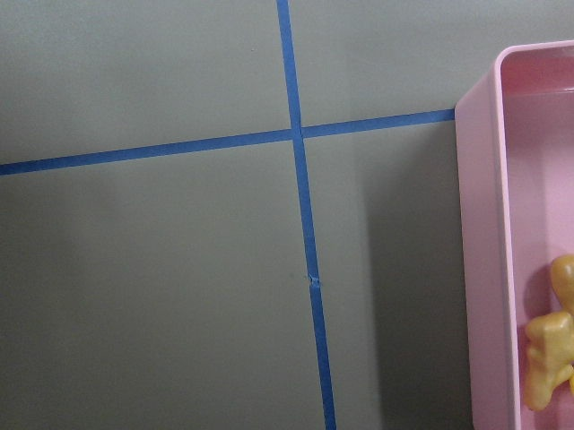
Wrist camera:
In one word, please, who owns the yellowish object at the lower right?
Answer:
Unknown
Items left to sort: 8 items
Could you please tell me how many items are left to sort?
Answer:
There are 8 items left to sort.
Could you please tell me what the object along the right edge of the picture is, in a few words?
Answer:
A pink tray or box
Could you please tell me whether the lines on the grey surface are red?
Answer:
No, the lines on the grey surface are blue.
Depth check: is the spot at (317, 298) in front of the spot at (479, 167) from the camera's point of view? Answer yes or no.
Answer:
no
